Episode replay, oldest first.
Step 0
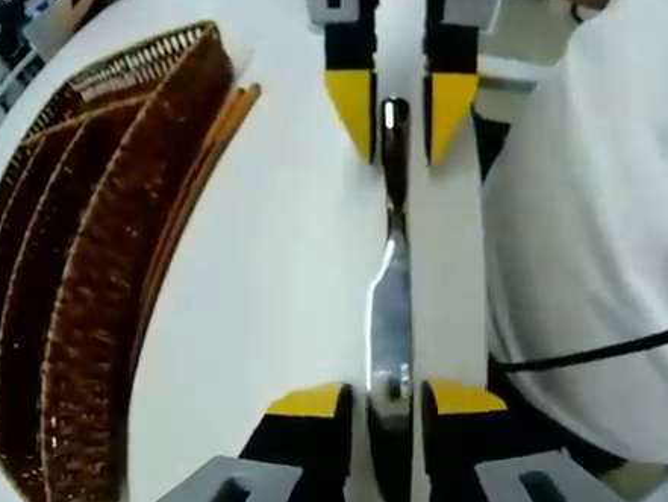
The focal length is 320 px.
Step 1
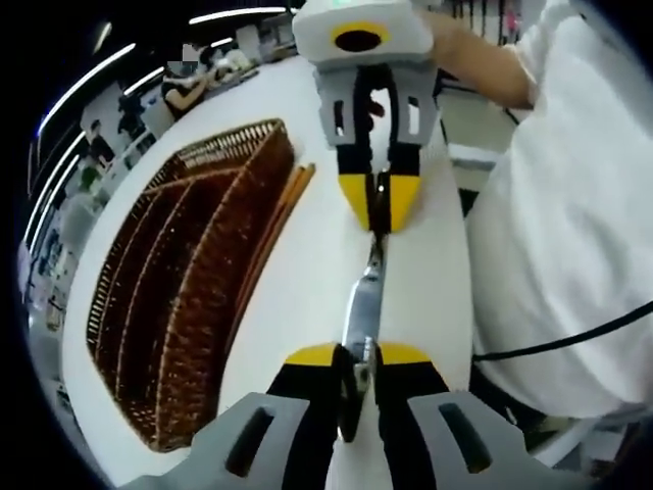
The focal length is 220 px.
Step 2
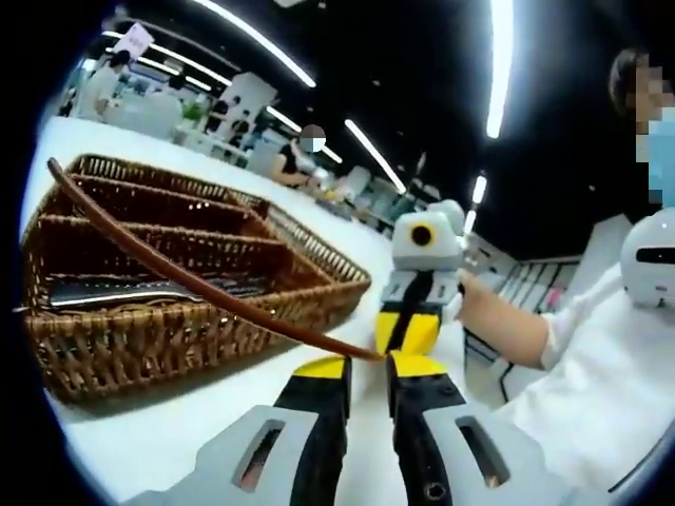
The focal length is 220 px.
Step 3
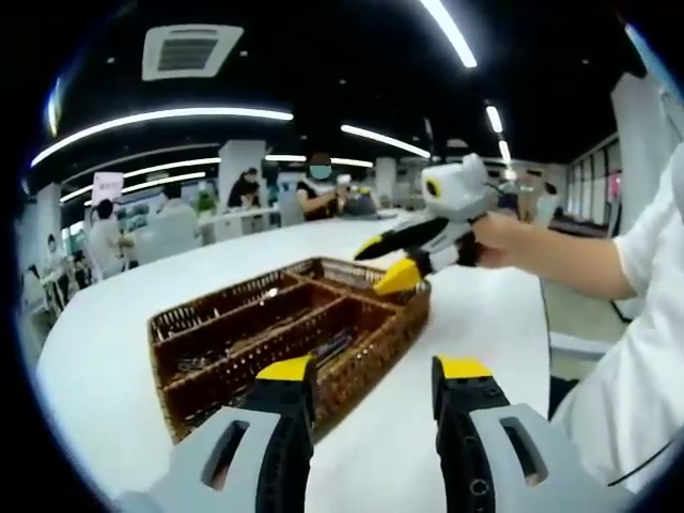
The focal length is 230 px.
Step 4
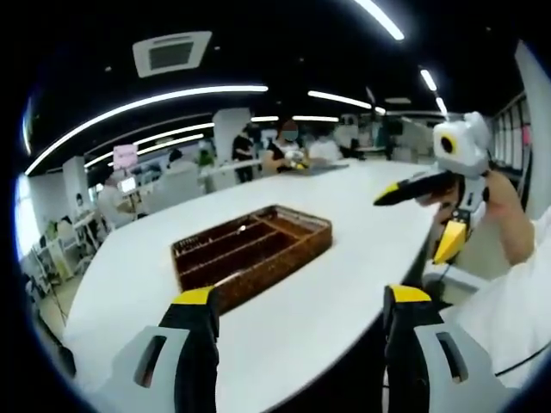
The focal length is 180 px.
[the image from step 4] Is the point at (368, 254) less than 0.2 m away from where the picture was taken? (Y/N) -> N.
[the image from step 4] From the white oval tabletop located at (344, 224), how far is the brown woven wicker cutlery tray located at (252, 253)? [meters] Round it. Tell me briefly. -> I'd say 0.29 m.
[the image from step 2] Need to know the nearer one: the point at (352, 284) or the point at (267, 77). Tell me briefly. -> The point at (352, 284), I think.
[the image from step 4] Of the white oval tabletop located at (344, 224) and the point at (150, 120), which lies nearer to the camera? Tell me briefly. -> The closer one is the white oval tabletop located at (344, 224).
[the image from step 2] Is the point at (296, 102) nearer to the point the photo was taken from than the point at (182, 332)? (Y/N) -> N.
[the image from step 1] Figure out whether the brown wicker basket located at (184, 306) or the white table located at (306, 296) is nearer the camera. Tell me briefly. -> The brown wicker basket, by the look of it.
